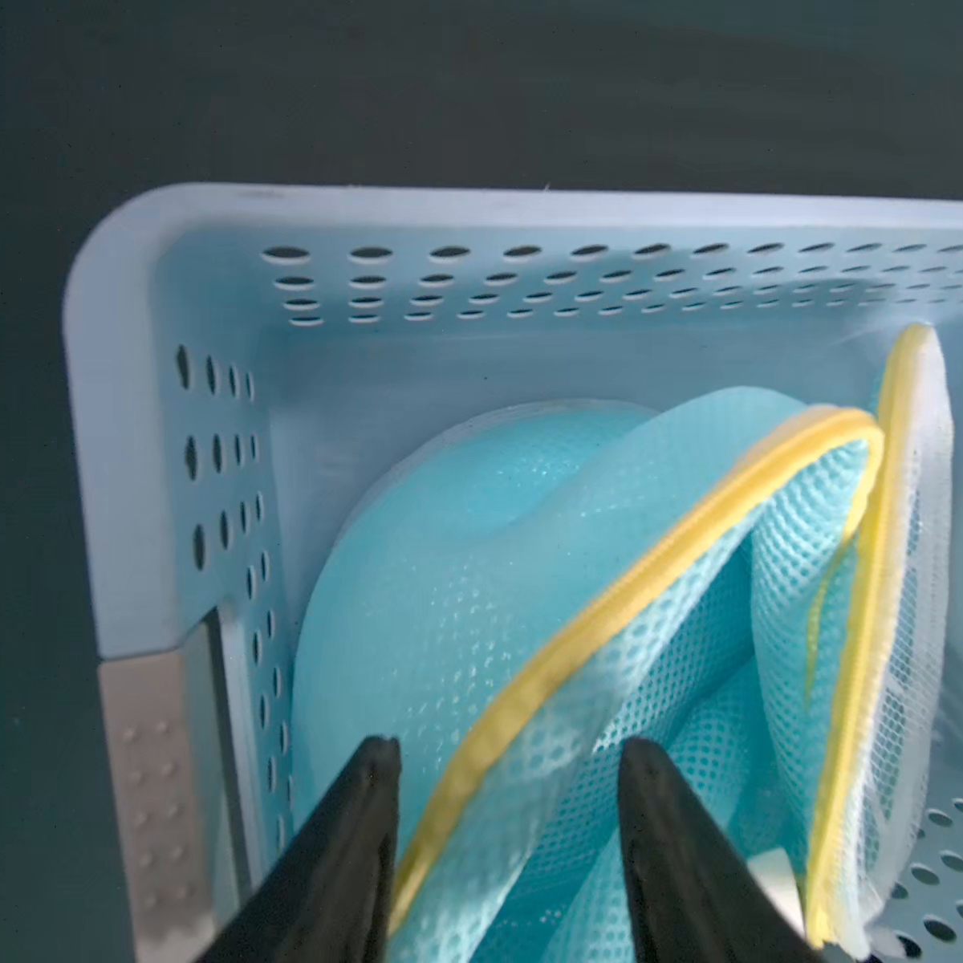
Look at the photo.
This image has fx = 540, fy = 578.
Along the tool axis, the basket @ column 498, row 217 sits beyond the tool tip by 3.9 cm.
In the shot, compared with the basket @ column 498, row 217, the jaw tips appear lower.
